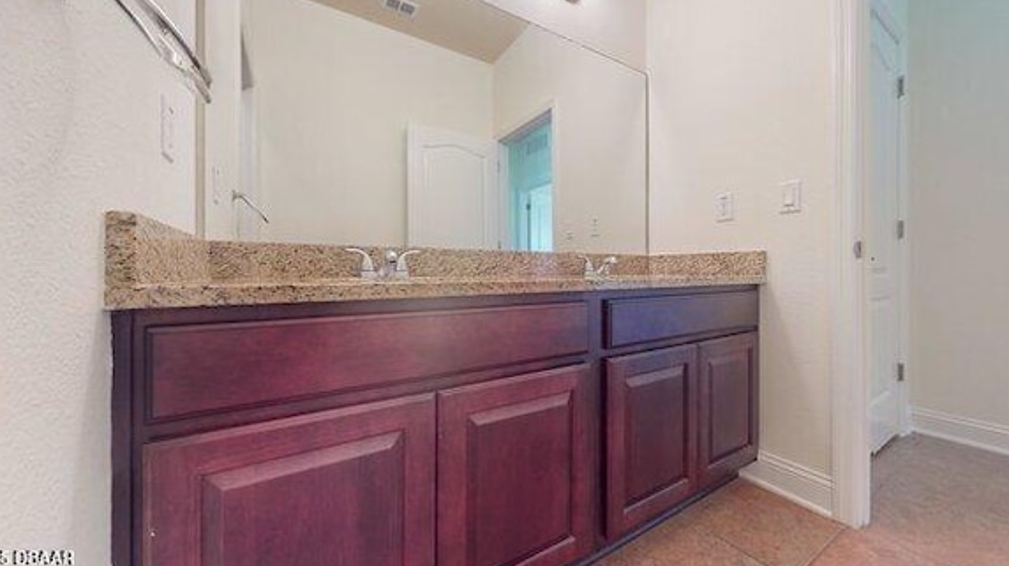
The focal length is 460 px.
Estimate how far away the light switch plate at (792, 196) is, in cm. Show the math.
Opposite edges: (790, 180), (790, 213)
Actual size ~ 12.1 cm
Size in the image = 213 - 180 = 33 px
Distance from the camera = focal length * actual size / size in the image = 460 * 12.1 / 33 = 168.7 cm
